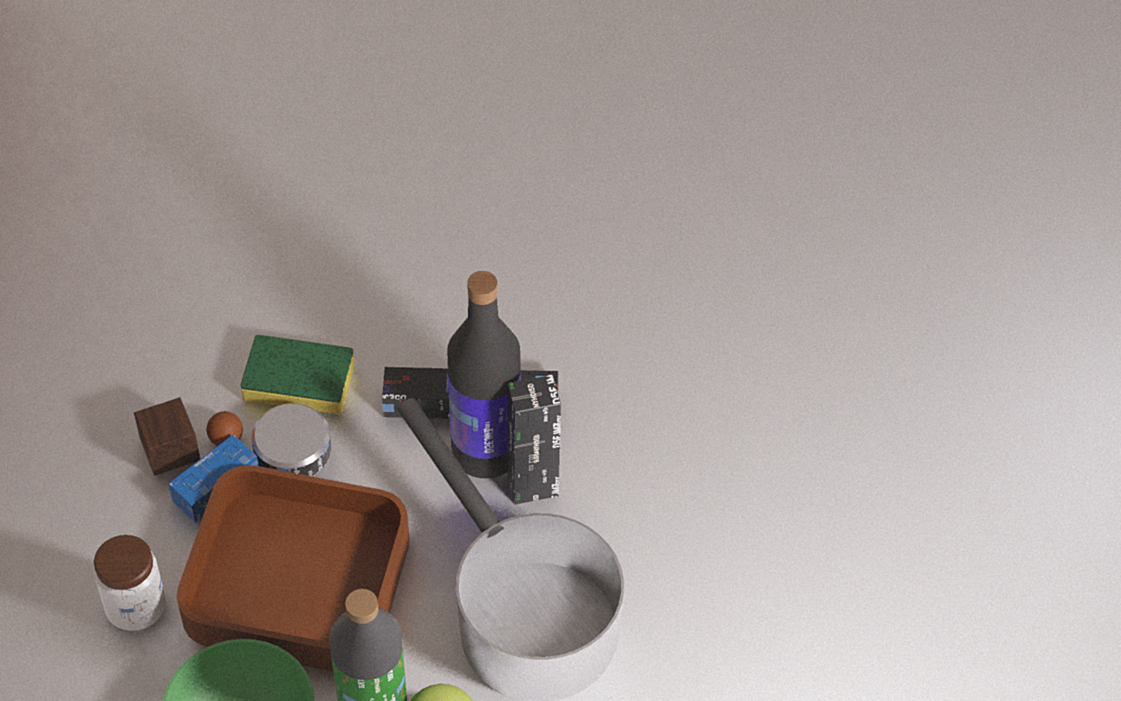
How far does the bottle seen at 367,652 sit from the tray seen at 289,559?
1. 28 centimeters
2. 229 centimeters
3. 114 centimeters
4. 56 centimeters
Answer: 1
How far does pixel 532,640 sit from the jar seen at 129,583?
1. 9 centimeters
2. 25 centimeters
3. 42 centimeters
4. 15 centimeters
Answer: 3
How far does pixel 468,188 sit from the box seen at 206,476?
1. 96 centimeters
2. 51 centimeters
Answer: 2
How far does pixel 412,613 sit from pixel 277,255?
1. 51 centimeters
2. 24 centimeters
Answer: 1
How far does pixel 273,517 sit from pixel 300,635?
1. 15 centimeters
2. 28 centimeters
Answer: 1
Need depth of the tray seen at 289,559 from the camera.
1. 93 centimeters
2. 149 centimeters
3. 58 centimeters
4. 240 centimeters
Answer: 4
Looking at this photo, is pixel 608,414 farther from the camera than the bottle seen at 367,652?
1. No
2. Yes
Answer: 2
